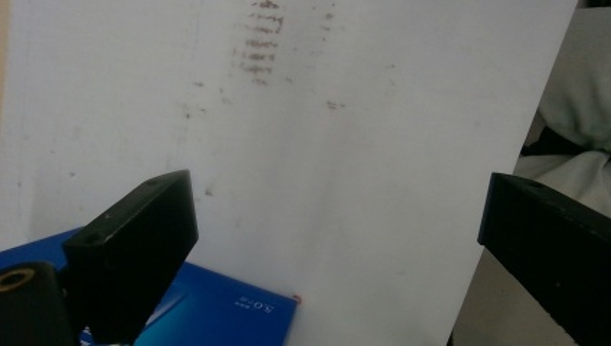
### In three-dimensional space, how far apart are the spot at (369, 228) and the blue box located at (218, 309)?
About 150 mm.

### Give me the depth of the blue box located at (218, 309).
About 269 mm.

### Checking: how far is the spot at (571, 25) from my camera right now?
About 347 mm.

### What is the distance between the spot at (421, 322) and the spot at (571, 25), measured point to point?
About 362 mm.

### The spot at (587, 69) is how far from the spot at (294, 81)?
About 341 mm.

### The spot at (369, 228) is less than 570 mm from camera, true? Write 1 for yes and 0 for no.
1

